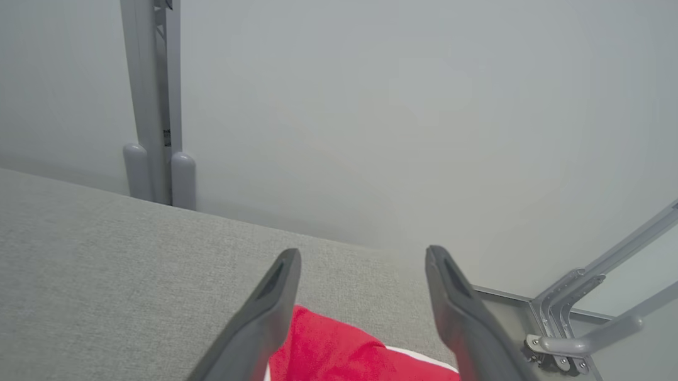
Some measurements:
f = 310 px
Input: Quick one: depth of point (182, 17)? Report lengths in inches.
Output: 17.5 in, roughly.
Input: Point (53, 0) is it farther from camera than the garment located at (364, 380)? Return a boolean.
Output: True
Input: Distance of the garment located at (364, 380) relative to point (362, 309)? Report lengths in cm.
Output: Close to 10.1 cm.
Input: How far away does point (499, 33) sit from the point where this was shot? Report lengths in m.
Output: Its depth is about 0.423 m.
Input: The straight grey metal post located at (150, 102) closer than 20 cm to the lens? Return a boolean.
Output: False
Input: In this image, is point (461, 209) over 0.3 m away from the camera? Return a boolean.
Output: True
